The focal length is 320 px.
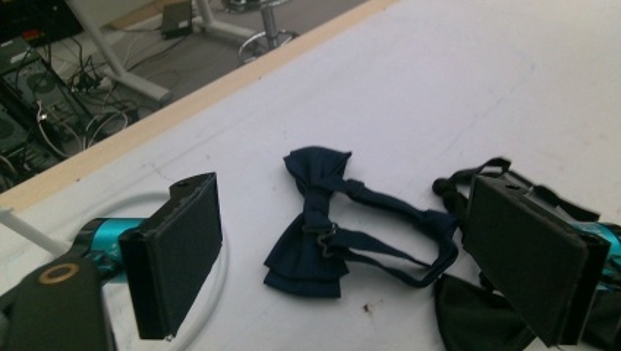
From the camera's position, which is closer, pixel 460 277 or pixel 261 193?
pixel 460 277

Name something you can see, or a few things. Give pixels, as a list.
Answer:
- navy bow tie (315, 228)
- black bow tie (470, 316)

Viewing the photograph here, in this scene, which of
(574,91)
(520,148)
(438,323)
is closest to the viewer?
(438,323)

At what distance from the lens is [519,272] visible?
7.5 centimetres

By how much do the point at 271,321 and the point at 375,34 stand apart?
1.094 feet

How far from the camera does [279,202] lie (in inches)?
9.37

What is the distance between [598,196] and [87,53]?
2054 millimetres

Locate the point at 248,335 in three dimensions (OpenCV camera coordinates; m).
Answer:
(-0.036, 0.092, 0.181)

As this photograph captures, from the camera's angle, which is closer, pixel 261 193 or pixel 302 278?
pixel 302 278

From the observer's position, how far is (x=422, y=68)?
1.060ft

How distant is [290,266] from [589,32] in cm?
38.7

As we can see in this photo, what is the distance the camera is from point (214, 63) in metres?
1.64

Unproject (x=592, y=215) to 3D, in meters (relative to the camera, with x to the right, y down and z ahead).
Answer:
(0.165, 0.024, 0.184)

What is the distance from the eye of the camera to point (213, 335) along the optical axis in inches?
7.20

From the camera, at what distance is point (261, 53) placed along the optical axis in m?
1.46

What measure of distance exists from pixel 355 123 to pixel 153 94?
140.4 cm

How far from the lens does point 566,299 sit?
2.41 inches

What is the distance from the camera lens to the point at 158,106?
4.680 ft
